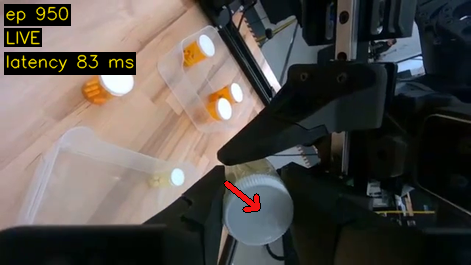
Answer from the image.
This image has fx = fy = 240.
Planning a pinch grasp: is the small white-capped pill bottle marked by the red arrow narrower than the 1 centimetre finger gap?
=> No.
